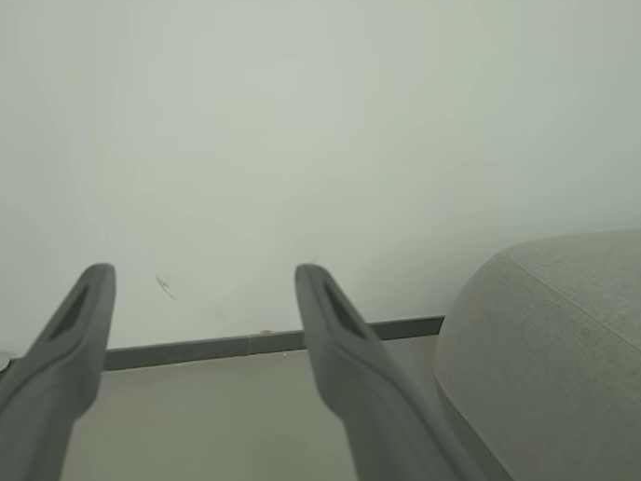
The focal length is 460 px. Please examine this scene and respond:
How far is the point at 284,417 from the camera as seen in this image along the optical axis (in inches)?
31.51

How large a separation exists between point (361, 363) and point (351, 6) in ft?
2.294

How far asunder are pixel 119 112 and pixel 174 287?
330 millimetres

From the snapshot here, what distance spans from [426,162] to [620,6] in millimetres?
393

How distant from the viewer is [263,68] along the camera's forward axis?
67.3 centimetres

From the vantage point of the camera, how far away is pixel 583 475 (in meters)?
0.537

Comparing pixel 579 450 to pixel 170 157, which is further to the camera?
pixel 170 157

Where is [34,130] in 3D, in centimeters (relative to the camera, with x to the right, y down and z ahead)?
(-41.6, -16.0, 59.5)

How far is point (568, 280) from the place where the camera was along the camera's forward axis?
607mm

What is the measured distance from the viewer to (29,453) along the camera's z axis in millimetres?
58

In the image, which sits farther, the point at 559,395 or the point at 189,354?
the point at 189,354

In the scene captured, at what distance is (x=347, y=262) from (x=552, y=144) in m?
0.424

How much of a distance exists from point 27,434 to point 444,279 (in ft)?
3.227

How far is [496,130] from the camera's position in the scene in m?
0.863

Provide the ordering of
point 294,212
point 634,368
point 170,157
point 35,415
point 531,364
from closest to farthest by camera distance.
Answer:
1. point 35,415
2. point 634,368
3. point 531,364
4. point 170,157
5. point 294,212

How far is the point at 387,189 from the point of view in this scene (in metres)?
0.850

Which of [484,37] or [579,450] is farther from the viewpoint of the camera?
[484,37]

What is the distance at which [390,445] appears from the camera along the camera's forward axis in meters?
0.068

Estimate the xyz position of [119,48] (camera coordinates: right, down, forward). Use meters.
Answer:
(-0.277, -0.271, 0.589)

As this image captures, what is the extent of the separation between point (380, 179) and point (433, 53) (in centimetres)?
21.7

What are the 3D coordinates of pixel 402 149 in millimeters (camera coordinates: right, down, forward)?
(137, -155, 822)

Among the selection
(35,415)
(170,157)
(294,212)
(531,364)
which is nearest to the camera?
(35,415)

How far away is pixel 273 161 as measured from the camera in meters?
0.752
